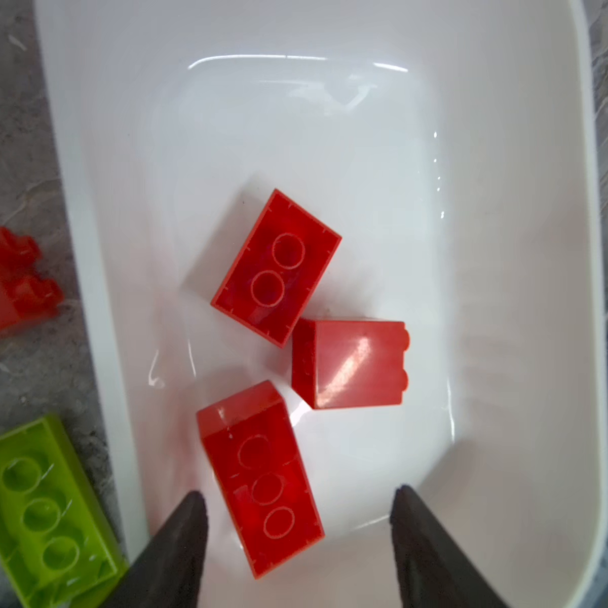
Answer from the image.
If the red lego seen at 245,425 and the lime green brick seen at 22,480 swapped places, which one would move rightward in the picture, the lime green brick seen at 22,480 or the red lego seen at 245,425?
the lime green brick
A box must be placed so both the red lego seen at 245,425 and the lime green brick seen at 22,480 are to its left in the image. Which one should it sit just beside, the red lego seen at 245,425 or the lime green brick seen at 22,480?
the red lego
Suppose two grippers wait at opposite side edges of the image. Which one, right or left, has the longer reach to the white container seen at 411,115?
left
